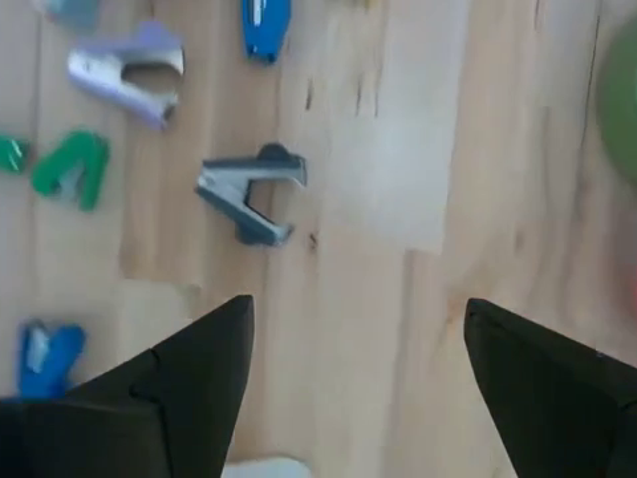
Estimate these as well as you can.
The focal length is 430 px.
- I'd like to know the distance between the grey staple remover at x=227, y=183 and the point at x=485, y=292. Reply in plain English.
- The actual distance between the grey staple remover at x=227, y=183 and the point at x=485, y=292 is close to 0.156 m.
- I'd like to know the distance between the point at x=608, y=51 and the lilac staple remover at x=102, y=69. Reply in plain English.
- The actual distance between the point at x=608, y=51 and the lilac staple remover at x=102, y=69 is close to 0.270 m.
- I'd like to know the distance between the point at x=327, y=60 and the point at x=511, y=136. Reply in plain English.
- The actual distance between the point at x=327, y=60 and the point at x=511, y=136 is close to 0.110 m.
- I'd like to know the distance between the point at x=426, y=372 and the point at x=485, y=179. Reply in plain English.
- The actual distance between the point at x=426, y=372 and the point at x=485, y=179 is close to 0.115 m.
